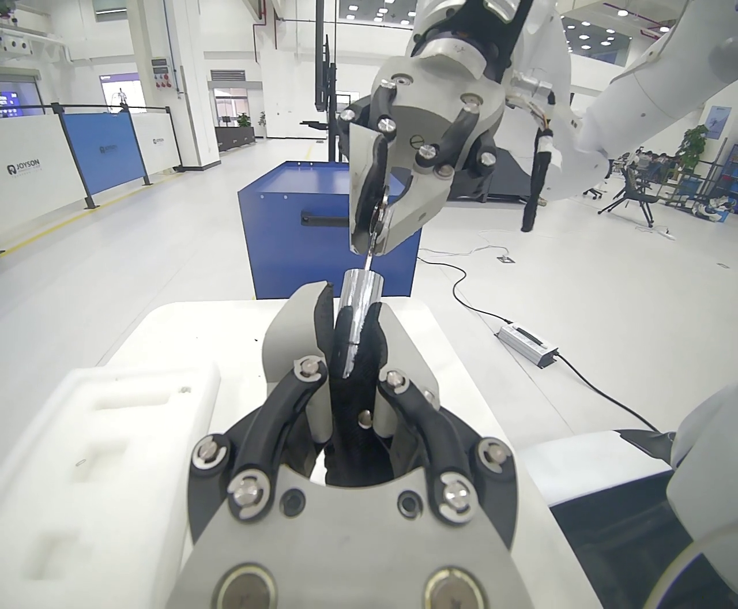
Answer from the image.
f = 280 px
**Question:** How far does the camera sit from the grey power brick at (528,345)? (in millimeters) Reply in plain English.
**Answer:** The range from the camera to the grey power brick at (528,345) is 1356 millimeters.

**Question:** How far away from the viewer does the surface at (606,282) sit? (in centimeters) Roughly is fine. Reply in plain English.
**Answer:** The distance from the camera to the surface at (606,282) is 216 centimeters.

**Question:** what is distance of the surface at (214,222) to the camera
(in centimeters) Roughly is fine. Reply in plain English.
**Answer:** The estimated depth of the surface at (214,222) from the camera is 293 centimeters.

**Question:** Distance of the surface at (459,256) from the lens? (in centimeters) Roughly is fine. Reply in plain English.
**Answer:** The depth of the surface at (459,256) is 247 centimeters.

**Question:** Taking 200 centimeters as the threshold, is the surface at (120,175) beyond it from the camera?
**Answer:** yep

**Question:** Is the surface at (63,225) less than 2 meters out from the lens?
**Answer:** nope

